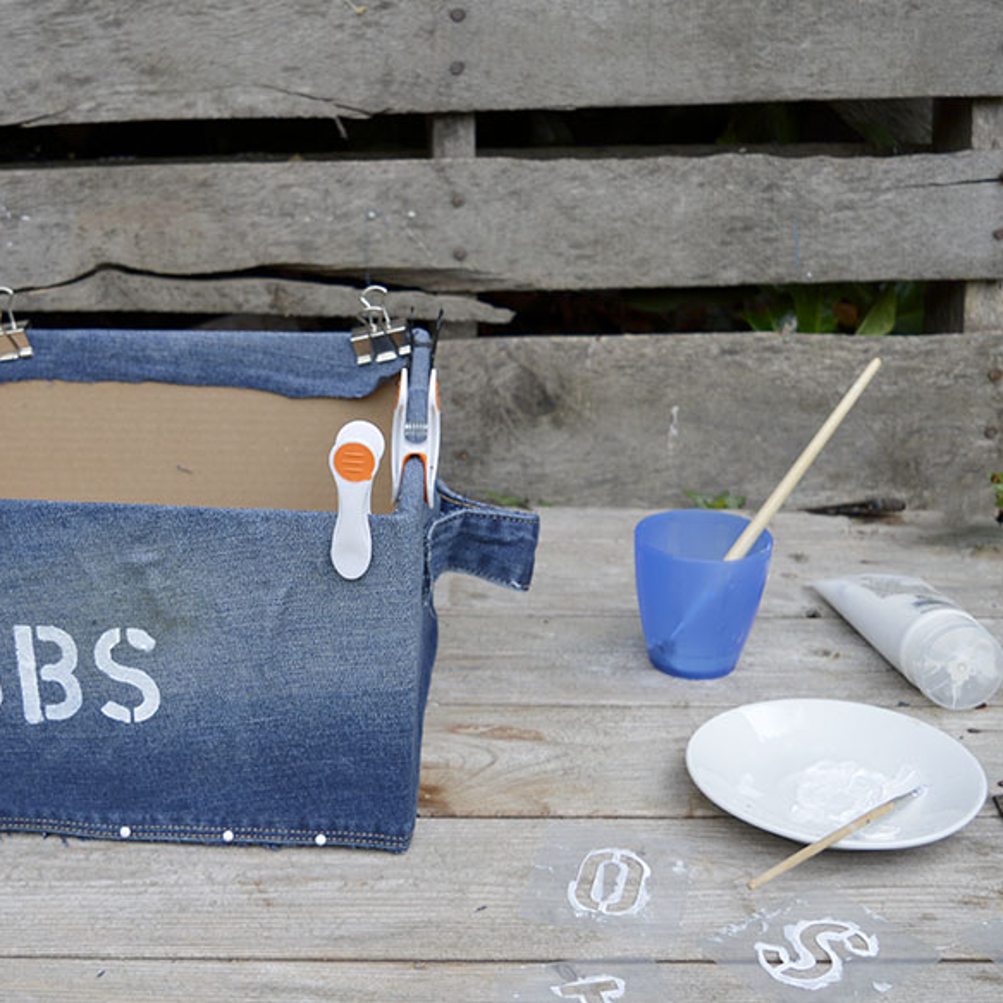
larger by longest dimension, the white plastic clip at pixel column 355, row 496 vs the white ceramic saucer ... the white ceramic saucer
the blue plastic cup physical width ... 7.1 centimetres
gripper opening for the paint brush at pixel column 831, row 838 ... 0.6 centimetres
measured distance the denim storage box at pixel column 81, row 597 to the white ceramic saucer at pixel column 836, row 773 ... 39.0 centimetres
